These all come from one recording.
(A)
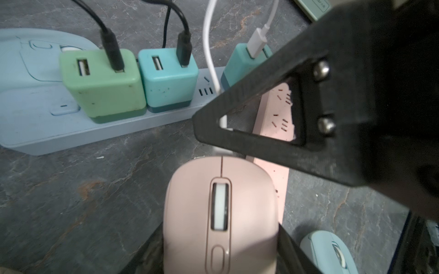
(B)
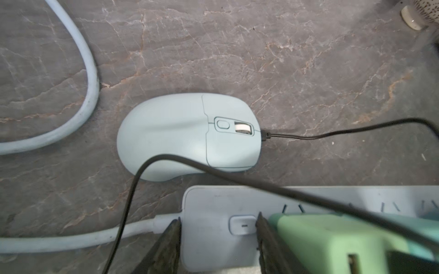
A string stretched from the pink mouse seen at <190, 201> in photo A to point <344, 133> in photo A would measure 2.9 inches.
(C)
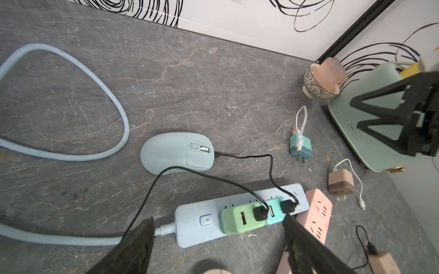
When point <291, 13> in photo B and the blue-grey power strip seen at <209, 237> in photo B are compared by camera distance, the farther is point <291, 13> in photo B.
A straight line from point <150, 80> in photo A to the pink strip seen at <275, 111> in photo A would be 5.9 inches long.
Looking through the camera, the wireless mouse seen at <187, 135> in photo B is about 3.8 inches away.
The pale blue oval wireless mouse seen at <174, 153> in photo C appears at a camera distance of 8.5 inches.
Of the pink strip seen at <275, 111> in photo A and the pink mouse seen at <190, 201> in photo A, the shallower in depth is the pink mouse.
